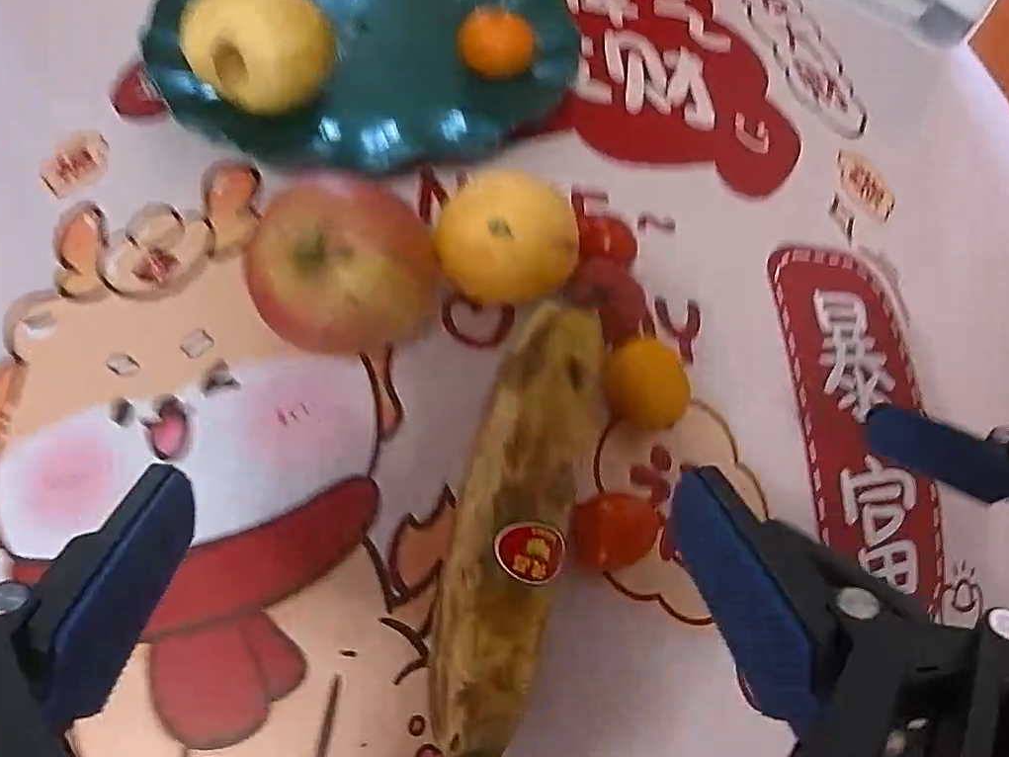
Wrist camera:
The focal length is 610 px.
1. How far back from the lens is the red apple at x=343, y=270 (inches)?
Approximately 7.4 inches
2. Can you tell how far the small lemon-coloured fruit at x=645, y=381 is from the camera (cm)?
Approximately 20.8 centimeters
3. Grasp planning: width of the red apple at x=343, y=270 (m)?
Approximately 0.065 meters
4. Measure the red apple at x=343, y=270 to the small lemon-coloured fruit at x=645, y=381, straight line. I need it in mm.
Approximately 114 millimeters
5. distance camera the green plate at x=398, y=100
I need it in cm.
Approximately 29.0 centimeters
